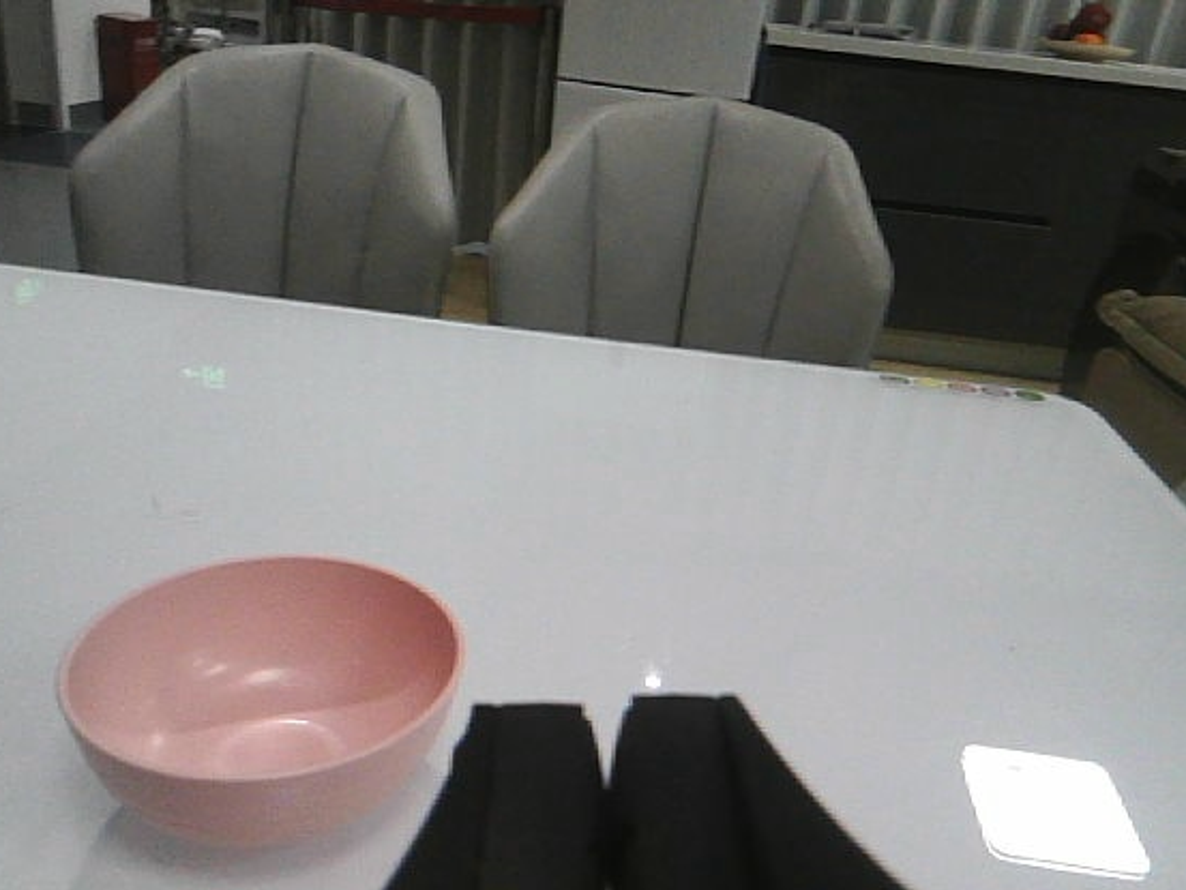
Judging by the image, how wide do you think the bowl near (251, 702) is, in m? Around 0.122m, I'd say.
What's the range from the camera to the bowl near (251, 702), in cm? 41.7cm or so.
